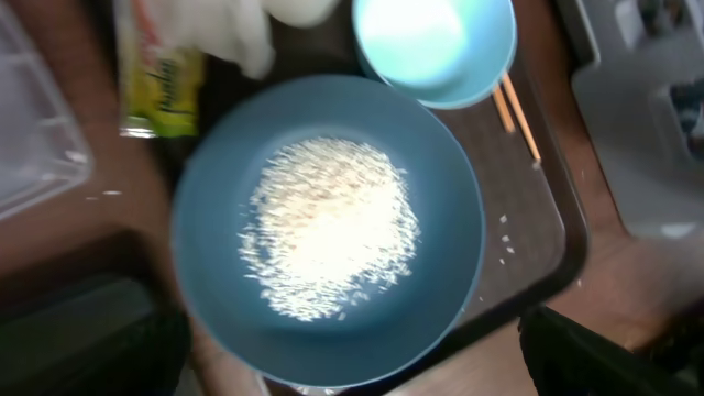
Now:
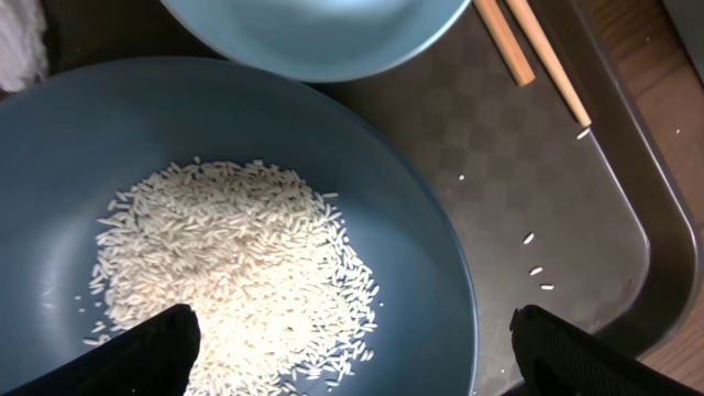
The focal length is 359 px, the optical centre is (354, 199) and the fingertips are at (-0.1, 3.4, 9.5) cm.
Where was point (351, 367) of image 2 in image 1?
[395, 278]
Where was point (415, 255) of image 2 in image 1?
[448, 209]
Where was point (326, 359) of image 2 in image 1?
[381, 270]
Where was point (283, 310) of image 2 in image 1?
[365, 233]
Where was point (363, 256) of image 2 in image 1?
[414, 210]
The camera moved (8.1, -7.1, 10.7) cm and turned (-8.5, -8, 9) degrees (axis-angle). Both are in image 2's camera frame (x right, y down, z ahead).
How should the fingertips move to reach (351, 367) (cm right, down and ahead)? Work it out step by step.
Match in image 1: (395, 278)
Lens distortion: small
Corrected for the turn = (395, 278) rotated by (8.5, 8, -9) degrees = (453, 214)
Parallax in y = 214 − 367 = -153 px
Pixels from centre = 214 − 199 = 15 px
Depth = (focal length × move down − pixels from centre × move ahead) / parallax = (359 × (-7.1) − 15 × 10.7) / (-153) = (-2548.9 − 160.5) / (-153) = -2709.4 / (-153) = 17.7 cm
Right of the camera = (x − centre x) × depth / focal length = (351 − 354) × 17.7 / 359 = -0.1 cm
Down from the camera = (y − centre y) × depth / focal length = (367 − 199) × 17.7 / 359 = 8.3 cm
Offset = (right, down, depth) − fingertips = (-0.1, 8.3, 17.7) − (-0.1, 3.4, 9.5) = (0.0, 4.9, 8.2) cm
Between the fingers? no
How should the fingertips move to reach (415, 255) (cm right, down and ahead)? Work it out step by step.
Match in image 1: (448, 209)
Lens distortion: small
Corrected for the turn = (448, 209) rotated by (8.5, 8, -9) degrees = (501, 135)
Parallax in y = 135 − 255 = -120 px
Pixels from centre = 135 − 199 = -64 px
Depth = (focal length × move down − pixels from centre × move ahead) / parallax = (359 × (-7.1) − (-64) × 10.7) / (-120) = (-2548.9 − (-684.8)) / (-120) = -1864.1 / (-120) = 15.5 cm
Right of the camera = (x − centre x) × depth / focal length = (415 − 354) × 15.5 / 359 = 2.6 cm
Down from the camera = (y − centre y) × depth / focal length = (255 − 199) × 15.5 / 359 = 2.4 cm
Offset = (right, down, depth) − fingertips = (2.6, 2.4, 15.5) − (-0.1, 3.4, 9.5) = (2.7, -1.0, 6.0) cm
Between the fingers? no
